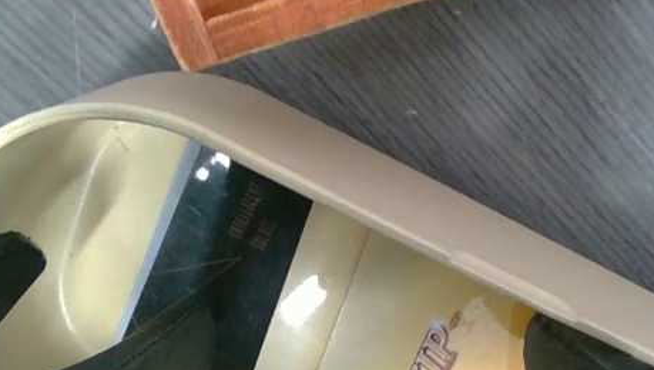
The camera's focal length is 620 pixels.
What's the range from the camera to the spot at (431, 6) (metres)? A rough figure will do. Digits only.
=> 0.13
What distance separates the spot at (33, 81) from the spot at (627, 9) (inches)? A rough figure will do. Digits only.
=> 5
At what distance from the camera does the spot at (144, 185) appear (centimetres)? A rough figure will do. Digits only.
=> 15
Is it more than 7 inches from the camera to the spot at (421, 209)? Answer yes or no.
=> no
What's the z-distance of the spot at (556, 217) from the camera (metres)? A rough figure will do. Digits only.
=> 0.15
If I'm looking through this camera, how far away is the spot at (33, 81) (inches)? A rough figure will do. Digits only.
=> 6
